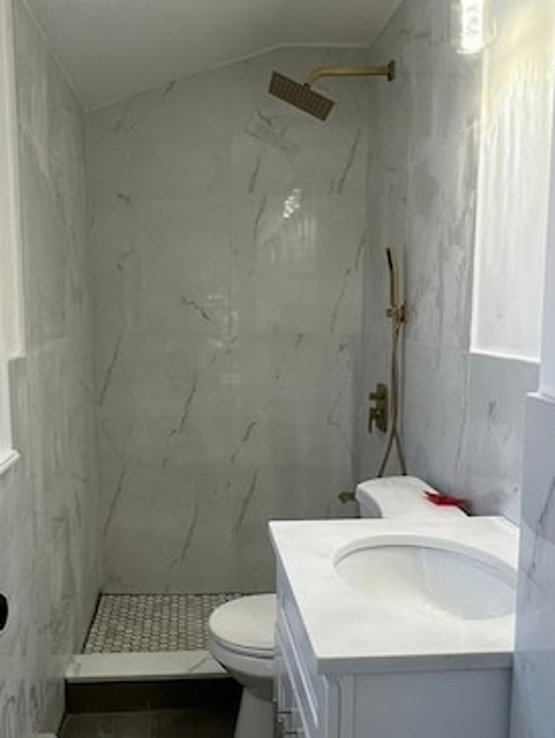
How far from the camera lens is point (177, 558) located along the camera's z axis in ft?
10.1

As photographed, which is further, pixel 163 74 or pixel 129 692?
pixel 163 74

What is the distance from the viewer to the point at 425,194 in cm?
225

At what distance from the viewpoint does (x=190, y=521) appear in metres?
3.09

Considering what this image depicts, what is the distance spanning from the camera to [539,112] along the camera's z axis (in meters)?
1.50

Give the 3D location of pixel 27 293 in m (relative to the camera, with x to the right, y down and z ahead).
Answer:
(-0.70, -0.20, 1.88)

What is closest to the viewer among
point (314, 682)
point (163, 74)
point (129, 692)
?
point (314, 682)

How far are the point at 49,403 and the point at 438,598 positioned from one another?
4.26ft

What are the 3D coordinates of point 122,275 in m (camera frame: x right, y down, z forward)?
(-0.68, -0.40, 2.99)

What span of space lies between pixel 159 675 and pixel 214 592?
828 mm

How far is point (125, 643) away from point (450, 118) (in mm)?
2161

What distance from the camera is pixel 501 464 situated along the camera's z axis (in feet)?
5.46

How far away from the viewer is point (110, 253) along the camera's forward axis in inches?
117

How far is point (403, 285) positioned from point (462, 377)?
66 centimetres

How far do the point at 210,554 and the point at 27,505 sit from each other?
1445 mm

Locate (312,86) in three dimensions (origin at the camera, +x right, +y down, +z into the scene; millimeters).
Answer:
(123, -1149, 2924)

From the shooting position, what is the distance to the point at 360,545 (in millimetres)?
1518

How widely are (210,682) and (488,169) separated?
1.80 m

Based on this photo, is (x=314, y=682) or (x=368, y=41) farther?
(x=368, y=41)

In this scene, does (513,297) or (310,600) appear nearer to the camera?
(310,600)

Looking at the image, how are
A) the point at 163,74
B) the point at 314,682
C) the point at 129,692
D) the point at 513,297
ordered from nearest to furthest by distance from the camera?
the point at 314,682, the point at 513,297, the point at 129,692, the point at 163,74

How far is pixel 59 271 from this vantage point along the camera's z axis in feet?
7.71

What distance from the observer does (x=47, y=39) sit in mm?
2132
